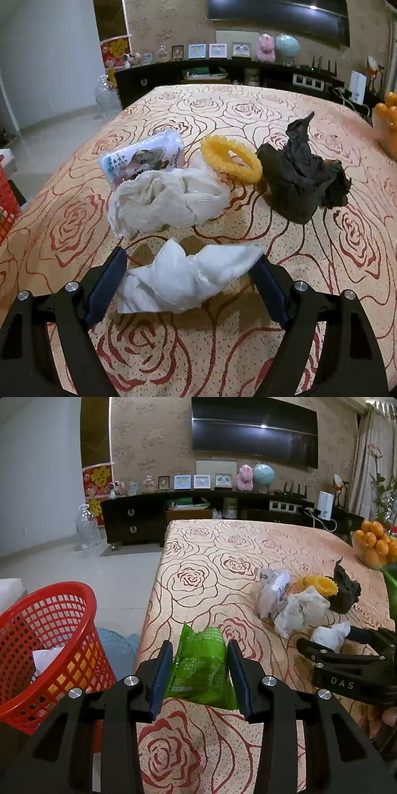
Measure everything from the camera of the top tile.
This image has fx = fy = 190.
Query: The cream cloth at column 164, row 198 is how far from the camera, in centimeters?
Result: About 11.3 cm
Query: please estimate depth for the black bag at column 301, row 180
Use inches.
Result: About 4.3 in
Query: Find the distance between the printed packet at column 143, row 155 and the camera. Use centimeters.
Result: About 13.4 cm
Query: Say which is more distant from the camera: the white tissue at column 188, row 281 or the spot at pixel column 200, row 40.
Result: The spot at pixel column 200, row 40
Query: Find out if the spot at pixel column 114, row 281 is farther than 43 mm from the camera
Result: Yes
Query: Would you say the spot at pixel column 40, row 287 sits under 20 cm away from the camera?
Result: Yes
